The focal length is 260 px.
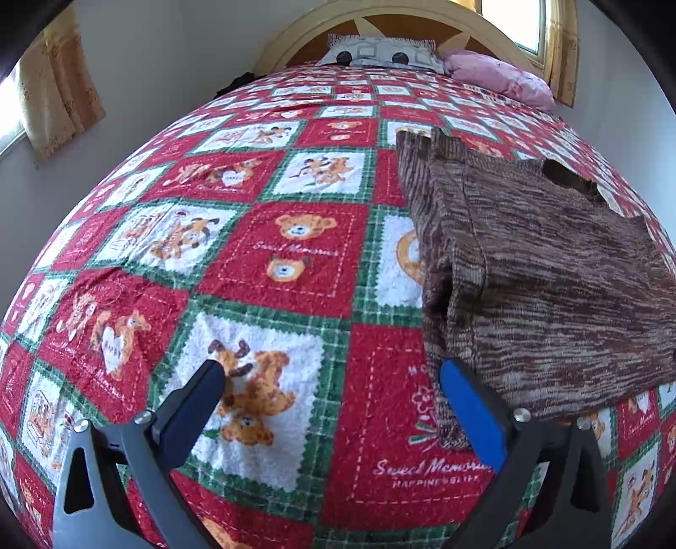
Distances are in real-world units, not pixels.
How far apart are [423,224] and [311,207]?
0.265ft

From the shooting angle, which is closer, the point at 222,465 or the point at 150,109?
the point at 222,465

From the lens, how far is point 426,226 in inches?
5.91

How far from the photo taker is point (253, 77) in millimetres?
1152

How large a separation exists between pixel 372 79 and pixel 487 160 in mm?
623

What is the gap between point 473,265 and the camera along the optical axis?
0.110 m

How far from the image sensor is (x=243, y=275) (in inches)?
5.74

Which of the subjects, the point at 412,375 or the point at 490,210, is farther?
the point at 490,210

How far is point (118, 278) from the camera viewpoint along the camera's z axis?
0.147 meters

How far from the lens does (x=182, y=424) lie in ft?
0.220

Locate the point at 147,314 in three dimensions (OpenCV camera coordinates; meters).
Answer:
(-0.111, 0.016, 0.129)

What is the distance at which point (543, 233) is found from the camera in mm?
141

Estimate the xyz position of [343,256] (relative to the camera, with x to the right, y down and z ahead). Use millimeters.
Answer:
(8, -19, 151)

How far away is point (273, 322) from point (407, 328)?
0.216 ft

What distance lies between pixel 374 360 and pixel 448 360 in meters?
0.033

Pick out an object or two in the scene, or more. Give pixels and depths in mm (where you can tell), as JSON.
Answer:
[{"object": "sweater", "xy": [542, 281], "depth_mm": 111}, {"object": "grey patterned pillow", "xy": [380, 50]}, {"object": "pink pillow", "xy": [502, 78]}]

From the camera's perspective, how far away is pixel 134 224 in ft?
0.618

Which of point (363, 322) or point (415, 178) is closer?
point (363, 322)
